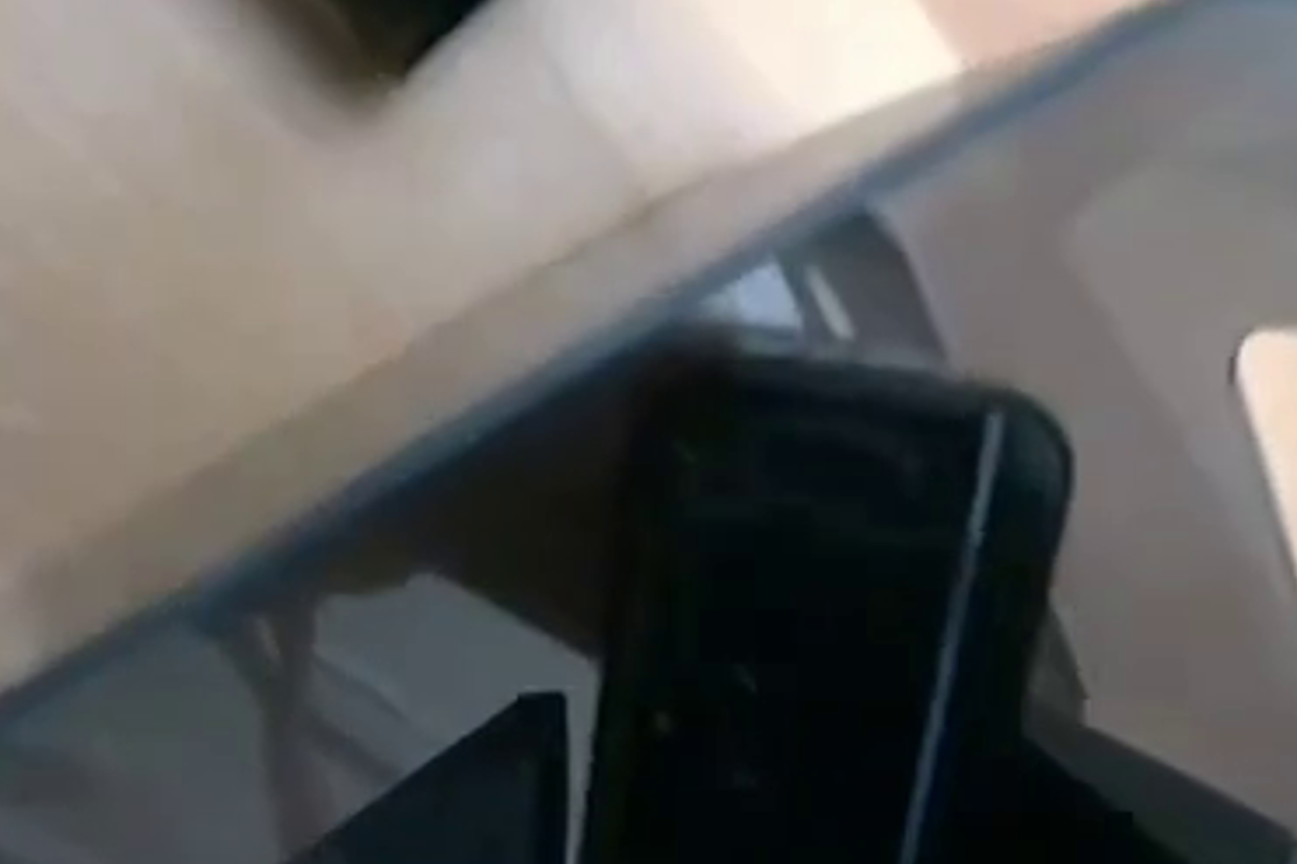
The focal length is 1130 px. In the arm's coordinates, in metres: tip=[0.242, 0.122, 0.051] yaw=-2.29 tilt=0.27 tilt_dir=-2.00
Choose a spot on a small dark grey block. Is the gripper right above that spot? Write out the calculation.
Small dark grey block: pixel (812, 722)
Where the gripper would land: (795, 726)
Offset right in the image ≈ -0.006 m
Offset up in the image ≈ 0.010 m
Image right, in the arm's axes = (cos(yaw), sin(yaw)) = (cos(-2.29), sin(-2.29)) = (-0.659, -0.752)
Image up, in the arm's axes = (-sin(yaw), cos(yaw)) = (0.752, -0.659)
Move = offset right × image right + offset up × image up = -0.006 × (-0.659, -0.752) + 0.010 × (0.752, -0.659) = (0.011, -0.002) m
Target = tip + move = (0.242, 0.122) + (0.011, -0.002) = (0.253, 0.120) m
Length of the move = √(0.011² + (-0.002)²) = 0.011 m
Lined up (within 0.02 m)? 0.011 < 0.02, so yes
